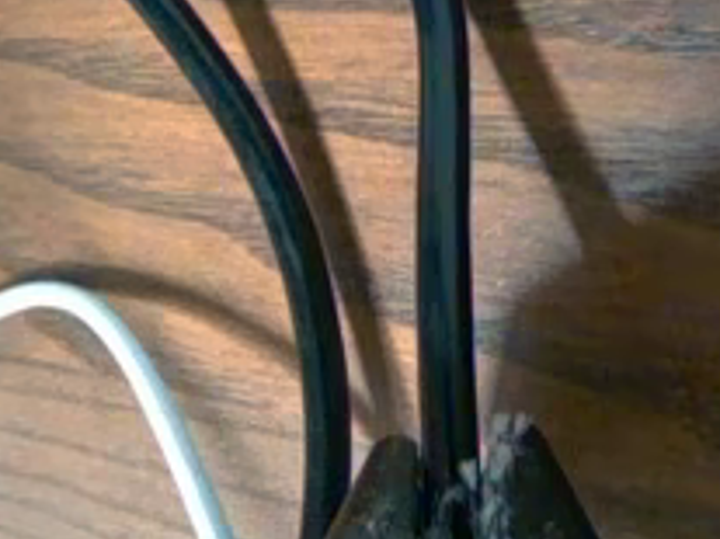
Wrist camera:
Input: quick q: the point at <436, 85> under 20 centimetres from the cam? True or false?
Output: True
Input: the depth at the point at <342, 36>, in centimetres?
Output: 11
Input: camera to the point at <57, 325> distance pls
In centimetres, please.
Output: 15
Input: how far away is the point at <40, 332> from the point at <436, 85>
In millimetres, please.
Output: 76
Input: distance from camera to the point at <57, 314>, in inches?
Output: 6
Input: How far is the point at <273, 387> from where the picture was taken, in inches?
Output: 5
